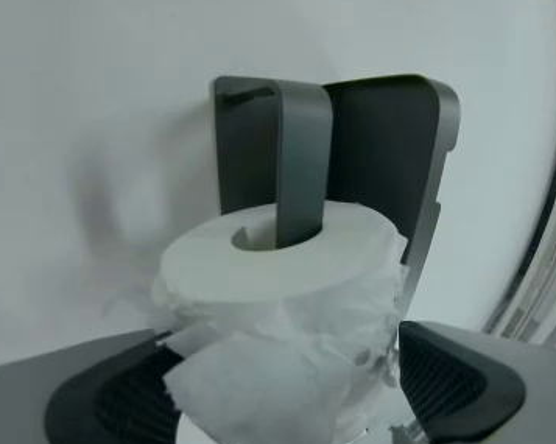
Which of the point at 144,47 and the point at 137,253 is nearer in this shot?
the point at 144,47

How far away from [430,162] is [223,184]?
0.130 meters

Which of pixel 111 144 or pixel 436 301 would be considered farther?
pixel 436 301

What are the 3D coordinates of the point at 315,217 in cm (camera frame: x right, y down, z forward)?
(1.7, -0.2, 10.3)

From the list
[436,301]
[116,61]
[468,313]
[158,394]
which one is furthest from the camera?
[468,313]

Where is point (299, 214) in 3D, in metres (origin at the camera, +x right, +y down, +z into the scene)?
(0.010, -0.003, 0.103)

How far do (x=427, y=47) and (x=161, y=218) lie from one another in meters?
0.302

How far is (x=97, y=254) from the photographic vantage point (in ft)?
0.478

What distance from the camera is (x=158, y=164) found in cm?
14.3

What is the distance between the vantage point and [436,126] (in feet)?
0.299

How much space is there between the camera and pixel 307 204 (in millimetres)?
102

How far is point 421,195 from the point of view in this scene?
0.350 ft

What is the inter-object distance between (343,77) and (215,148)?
11.7 centimetres

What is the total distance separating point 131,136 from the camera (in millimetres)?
130

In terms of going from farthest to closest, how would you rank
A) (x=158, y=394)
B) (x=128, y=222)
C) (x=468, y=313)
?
(x=468, y=313)
(x=128, y=222)
(x=158, y=394)

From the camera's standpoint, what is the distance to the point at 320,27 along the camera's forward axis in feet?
0.469

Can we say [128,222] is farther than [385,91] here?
Yes

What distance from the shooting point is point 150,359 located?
6.8 centimetres

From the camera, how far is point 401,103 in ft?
0.351

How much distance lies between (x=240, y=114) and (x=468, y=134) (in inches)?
12.84

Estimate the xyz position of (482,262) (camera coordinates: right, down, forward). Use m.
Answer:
(0.560, 0.120, 0.506)

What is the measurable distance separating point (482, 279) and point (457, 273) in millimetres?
299

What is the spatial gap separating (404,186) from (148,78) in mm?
163
